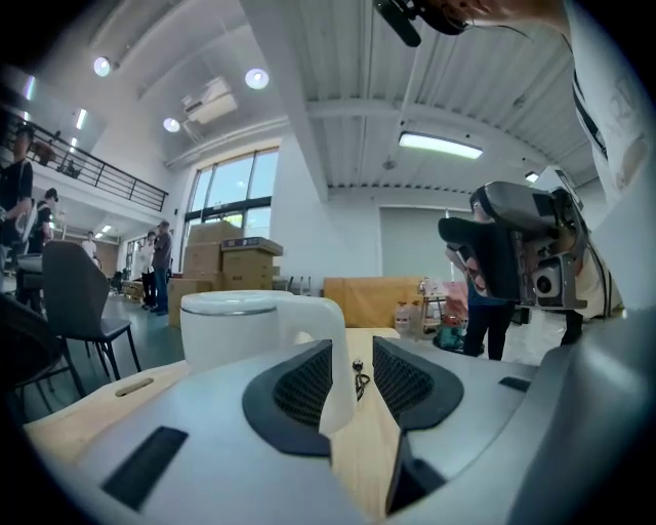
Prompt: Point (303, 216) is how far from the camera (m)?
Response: 3.28

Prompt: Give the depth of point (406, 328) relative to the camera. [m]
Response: 2.69

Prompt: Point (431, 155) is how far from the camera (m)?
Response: 2.05

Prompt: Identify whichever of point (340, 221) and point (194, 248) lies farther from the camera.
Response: point (340, 221)

